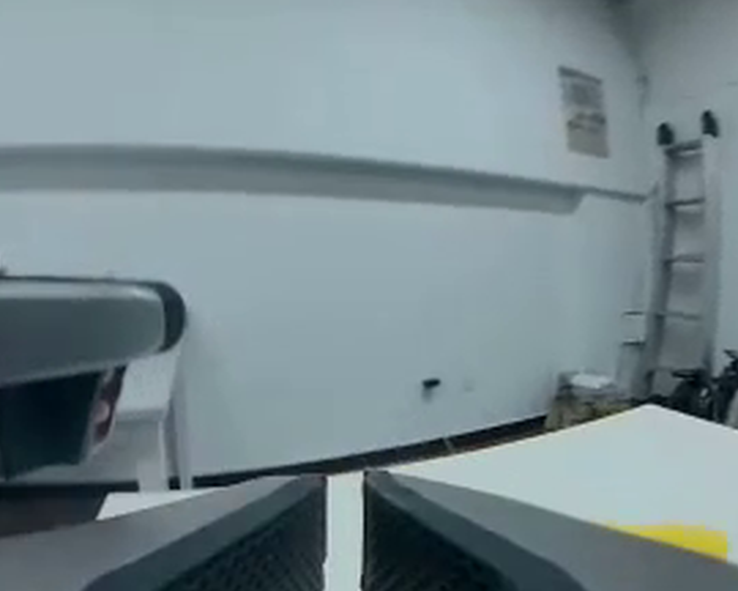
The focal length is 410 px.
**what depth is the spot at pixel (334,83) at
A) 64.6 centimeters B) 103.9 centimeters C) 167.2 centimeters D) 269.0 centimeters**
C) 167.2 centimeters

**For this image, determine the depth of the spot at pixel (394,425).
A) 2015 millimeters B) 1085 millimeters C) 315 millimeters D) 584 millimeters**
A) 2015 millimeters

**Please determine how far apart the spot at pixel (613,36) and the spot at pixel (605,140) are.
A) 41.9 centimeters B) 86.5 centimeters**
B) 86.5 centimeters

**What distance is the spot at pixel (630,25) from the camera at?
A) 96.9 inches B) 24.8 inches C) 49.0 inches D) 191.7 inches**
A) 96.9 inches

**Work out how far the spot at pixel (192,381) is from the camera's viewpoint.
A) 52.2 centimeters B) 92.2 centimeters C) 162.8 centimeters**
C) 162.8 centimeters

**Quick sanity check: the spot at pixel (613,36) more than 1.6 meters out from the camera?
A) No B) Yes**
B) Yes

